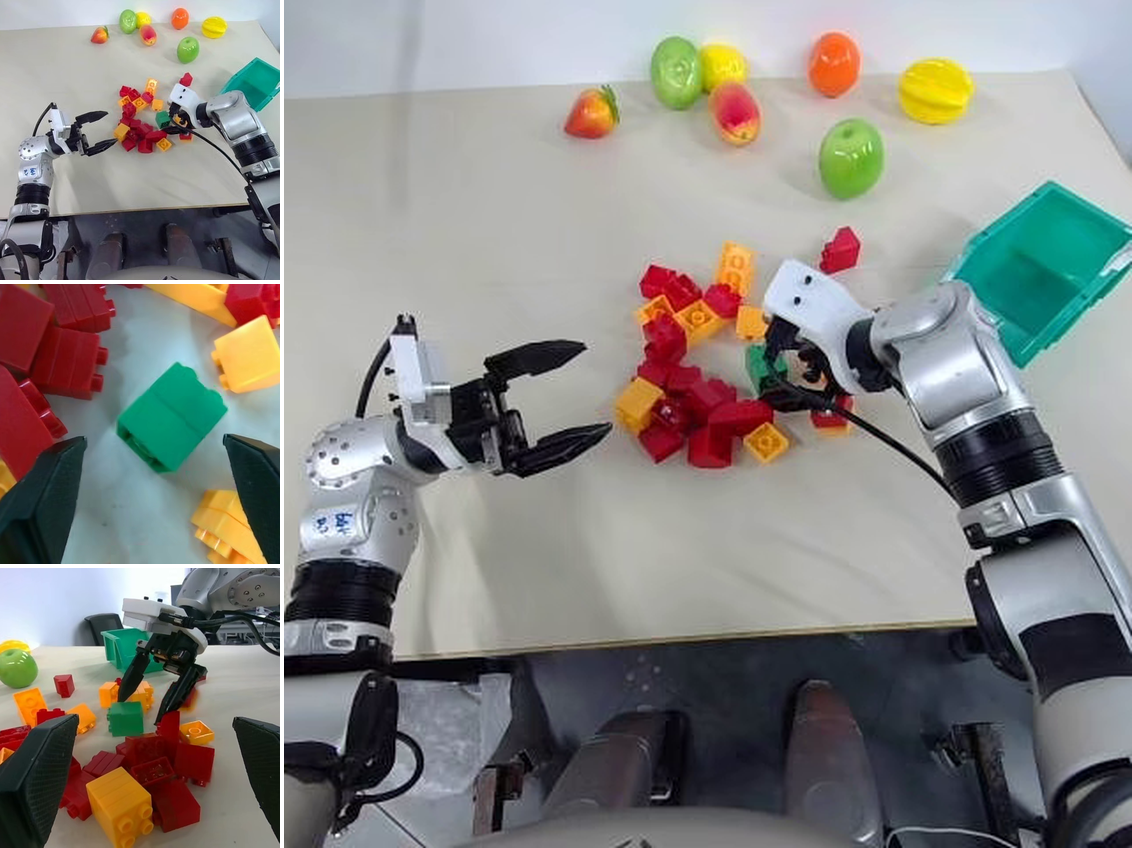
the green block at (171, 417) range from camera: 101 millimetres
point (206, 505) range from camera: 109 millimetres
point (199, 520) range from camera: 106 millimetres
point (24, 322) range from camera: 92 millimetres
